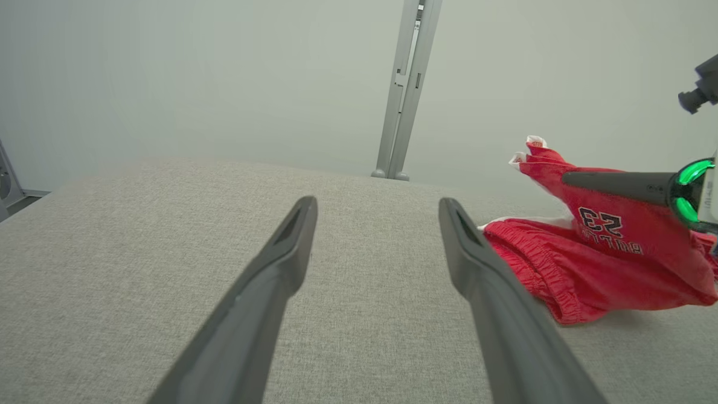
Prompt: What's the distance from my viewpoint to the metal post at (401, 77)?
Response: 69.5cm

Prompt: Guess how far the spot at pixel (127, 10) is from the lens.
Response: 61.3cm

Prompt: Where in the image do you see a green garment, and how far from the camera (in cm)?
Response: not found

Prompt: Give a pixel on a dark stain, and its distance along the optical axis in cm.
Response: no dark stain in view

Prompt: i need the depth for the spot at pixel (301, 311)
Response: 24.5cm

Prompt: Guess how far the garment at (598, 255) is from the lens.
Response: 23.8cm

